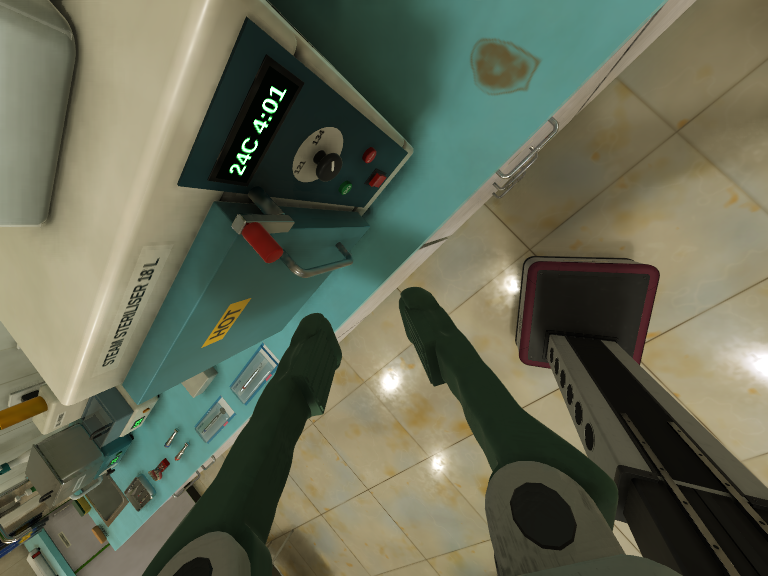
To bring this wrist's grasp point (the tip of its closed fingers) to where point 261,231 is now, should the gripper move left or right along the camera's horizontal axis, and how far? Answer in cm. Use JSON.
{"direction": "left", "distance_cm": 8.3}

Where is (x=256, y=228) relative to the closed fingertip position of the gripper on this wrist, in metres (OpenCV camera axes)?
(-0.086, -0.063, 0.062)

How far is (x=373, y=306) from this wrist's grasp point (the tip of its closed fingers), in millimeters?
1091

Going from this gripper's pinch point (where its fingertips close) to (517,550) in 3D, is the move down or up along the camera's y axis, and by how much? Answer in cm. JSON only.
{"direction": "down", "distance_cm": 2.1}

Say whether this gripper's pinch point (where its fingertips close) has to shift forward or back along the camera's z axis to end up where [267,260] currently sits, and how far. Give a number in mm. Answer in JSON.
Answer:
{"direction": "forward", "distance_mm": 63}

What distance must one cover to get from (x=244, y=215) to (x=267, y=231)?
0.087 ft

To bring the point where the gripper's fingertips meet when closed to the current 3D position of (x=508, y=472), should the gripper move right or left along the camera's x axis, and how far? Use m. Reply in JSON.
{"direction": "right", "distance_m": 0.031}

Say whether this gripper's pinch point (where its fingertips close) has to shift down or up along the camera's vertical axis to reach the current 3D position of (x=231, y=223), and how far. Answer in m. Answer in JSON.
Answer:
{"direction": "up", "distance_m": 0.071}

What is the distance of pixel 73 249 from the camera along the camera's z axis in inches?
8.51

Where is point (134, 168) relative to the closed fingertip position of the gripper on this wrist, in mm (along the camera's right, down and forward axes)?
(-149, -94, 34)

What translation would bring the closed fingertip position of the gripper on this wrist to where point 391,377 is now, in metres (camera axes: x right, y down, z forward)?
(0.052, 0.519, 1.483)

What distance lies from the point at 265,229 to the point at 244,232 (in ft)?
0.05

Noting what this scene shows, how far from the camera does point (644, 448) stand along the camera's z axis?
49.5 centimetres

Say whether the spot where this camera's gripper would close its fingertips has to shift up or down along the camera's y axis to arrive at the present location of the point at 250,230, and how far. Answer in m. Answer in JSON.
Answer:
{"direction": "up", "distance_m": 0.061}

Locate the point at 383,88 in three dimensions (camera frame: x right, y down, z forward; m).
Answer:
(-0.001, -0.335, 0.451)

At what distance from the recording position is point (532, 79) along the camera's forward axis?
37.8cm

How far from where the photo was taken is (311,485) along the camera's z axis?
2.11 metres

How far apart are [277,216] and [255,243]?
4.4 centimetres

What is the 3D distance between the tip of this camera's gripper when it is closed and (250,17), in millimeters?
175

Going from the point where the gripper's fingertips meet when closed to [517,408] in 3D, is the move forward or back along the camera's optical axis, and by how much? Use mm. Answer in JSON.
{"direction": "back", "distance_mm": 69}
